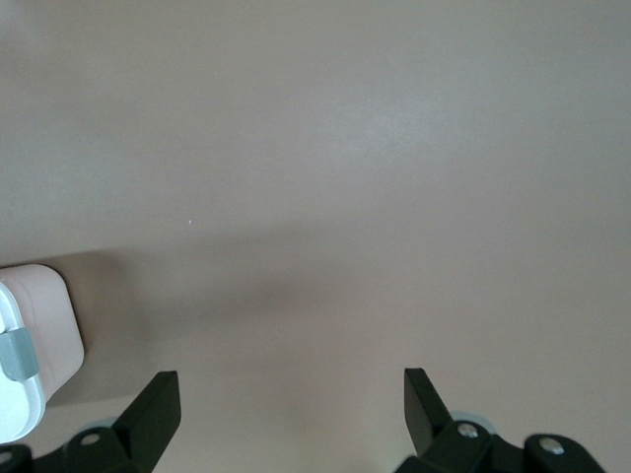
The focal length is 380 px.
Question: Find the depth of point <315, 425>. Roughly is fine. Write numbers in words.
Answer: Sixty-five centimetres

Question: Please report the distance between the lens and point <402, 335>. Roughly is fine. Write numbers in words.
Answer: Sixty-two centimetres

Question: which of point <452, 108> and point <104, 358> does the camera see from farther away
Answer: Point <104, 358>

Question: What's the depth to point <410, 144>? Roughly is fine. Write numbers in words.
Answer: Fifty-seven centimetres

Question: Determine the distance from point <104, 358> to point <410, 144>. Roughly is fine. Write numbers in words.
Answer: Sixty-one centimetres

